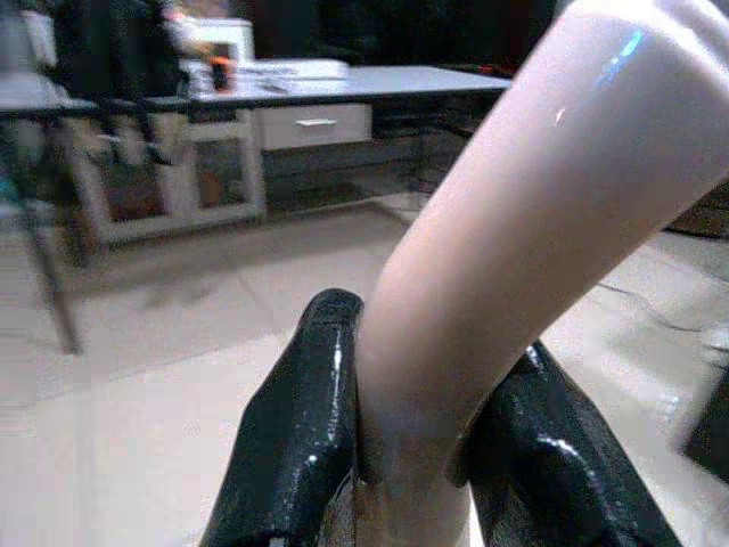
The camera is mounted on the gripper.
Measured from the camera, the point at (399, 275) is 6.3 cm away.
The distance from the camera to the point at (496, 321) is 5.7 cm.
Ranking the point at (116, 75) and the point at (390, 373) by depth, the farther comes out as the point at (116, 75).
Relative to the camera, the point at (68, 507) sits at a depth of 84.6 cm.
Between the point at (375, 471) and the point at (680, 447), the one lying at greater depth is the point at (680, 447).
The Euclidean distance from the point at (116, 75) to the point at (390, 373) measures 105.2 cm.
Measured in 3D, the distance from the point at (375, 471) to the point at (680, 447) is 112.5 cm.
